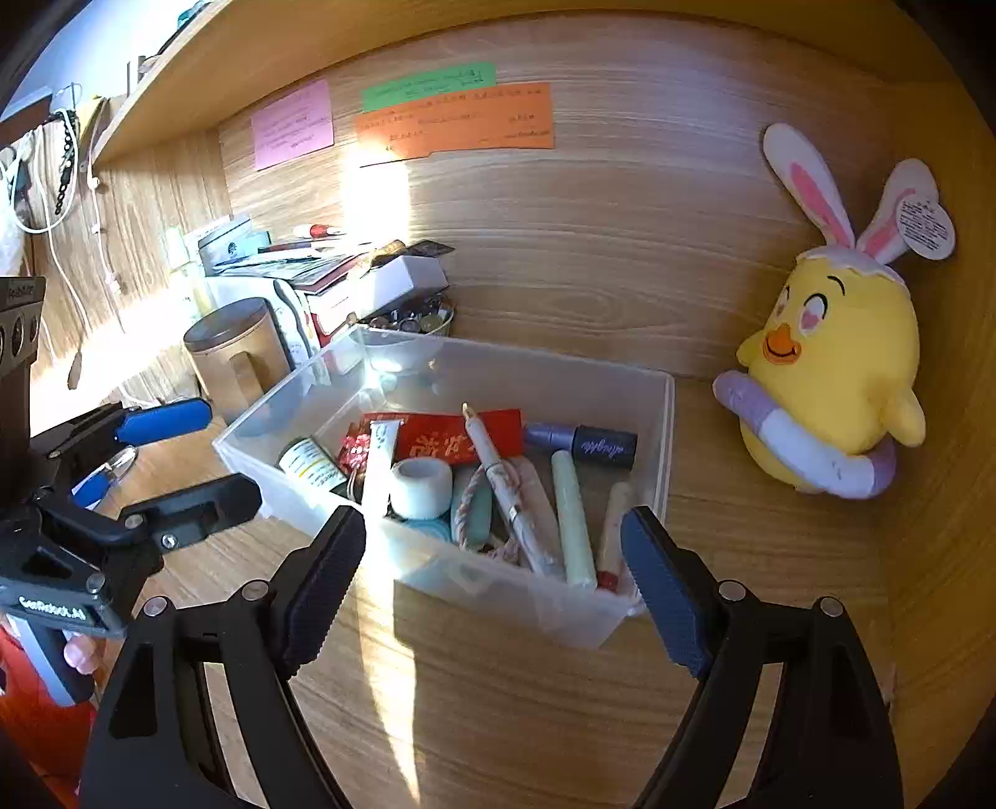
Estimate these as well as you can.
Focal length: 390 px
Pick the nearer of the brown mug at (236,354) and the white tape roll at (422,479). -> the white tape roll
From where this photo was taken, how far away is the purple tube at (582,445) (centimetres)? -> Around 25.8 cm.
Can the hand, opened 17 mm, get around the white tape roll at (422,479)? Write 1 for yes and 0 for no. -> 0
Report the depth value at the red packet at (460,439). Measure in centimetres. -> Close to 26.8 cm.
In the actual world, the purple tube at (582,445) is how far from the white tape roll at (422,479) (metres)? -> Around 0.111 m, point to point.
